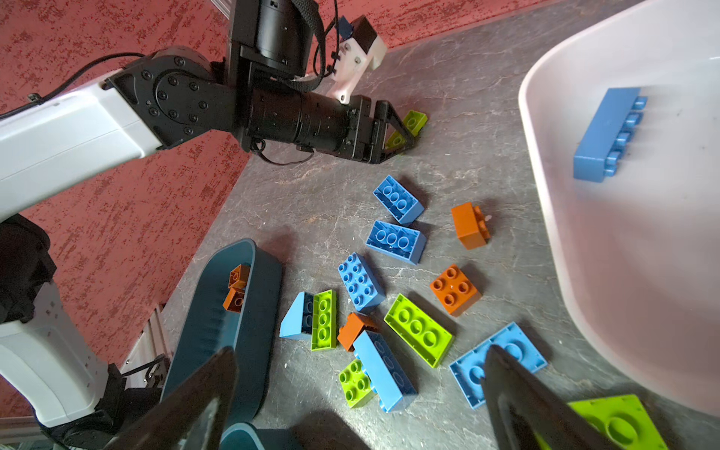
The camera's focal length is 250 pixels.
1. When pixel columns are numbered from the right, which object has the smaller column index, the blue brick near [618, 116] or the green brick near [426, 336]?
The blue brick.
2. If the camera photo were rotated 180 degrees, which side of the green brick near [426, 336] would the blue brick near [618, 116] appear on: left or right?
Left.
